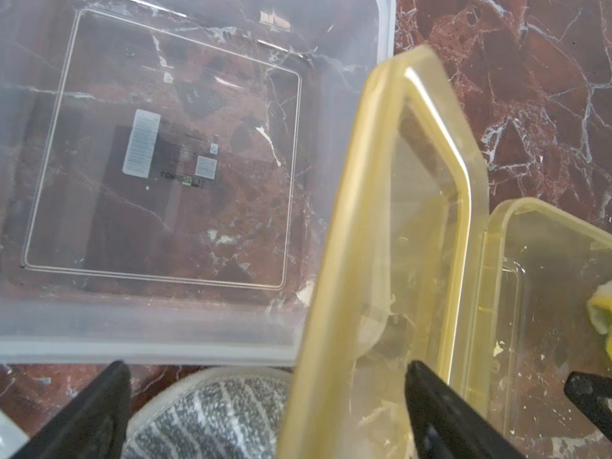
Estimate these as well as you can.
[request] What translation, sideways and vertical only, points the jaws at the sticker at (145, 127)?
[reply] Translate 6.9 centimeters to the left and 4.6 centimeters up.
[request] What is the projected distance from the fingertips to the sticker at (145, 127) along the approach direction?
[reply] Roughly 10.9 centimeters ahead of the tips.
